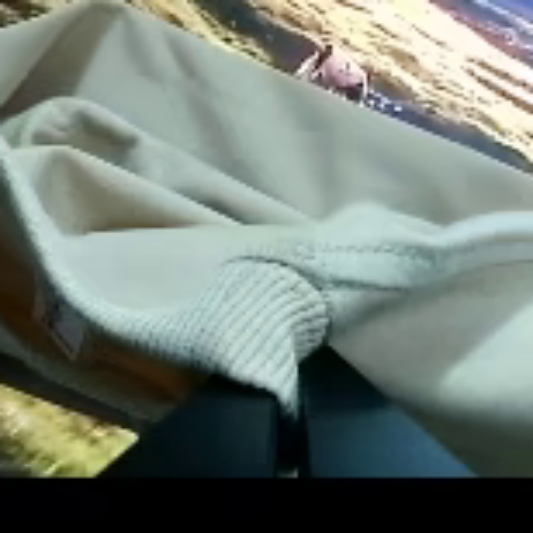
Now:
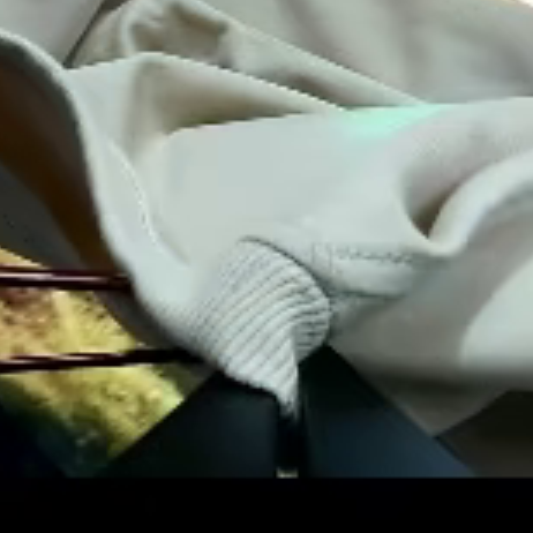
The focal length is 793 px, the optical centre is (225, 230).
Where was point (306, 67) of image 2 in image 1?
[218, 188]
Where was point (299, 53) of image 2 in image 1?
[208, 172]
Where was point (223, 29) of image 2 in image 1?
[132, 142]
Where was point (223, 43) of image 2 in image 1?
[131, 157]
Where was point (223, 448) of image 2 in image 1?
on the gripper
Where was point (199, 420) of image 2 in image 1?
on the gripper
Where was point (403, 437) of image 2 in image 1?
on the gripper
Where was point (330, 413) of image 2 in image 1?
on the gripper
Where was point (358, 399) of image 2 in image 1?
on the gripper
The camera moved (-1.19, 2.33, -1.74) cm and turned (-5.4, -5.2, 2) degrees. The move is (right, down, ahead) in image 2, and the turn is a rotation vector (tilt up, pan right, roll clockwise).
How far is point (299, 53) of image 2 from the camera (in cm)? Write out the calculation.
In image 1: (208, 172)
Lens distortion: small
Without the rotation = (208, 172) rotated by (5.4, 5.2, -2) degrees = (277, 95)
Disparity in y = 95 - 53 = 42 px
Pixels from centre = 95 - 230 = -135 px
Depth = (focal length · move down - pixels from centre · move ahead) / disparity = (793 · 2.33 - (-135) · (-1.74)) / 42 = (1847.69 - 234.9) / 42 = 1612.79 / 42 = 38.4 cm
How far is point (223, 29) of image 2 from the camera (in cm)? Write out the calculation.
In image 1: (132, 142)
Lens distortion: small
Without the rotation = (132, 142) rotated by (5.4, 5.2, -2) degrees = (199, 68)
Disparity in y = 68 - 29 = 39 px
Pixels from centre = 68 - 230 = -162 px
Depth = (focal length · move down - pixels from centre · move ahead) / disparity = (793 · 2.33 - (-162) · (-1.74)) / 39 = (1847.69 - 281.88) / 39 = 1565.81 / 39 = 40.1 cm
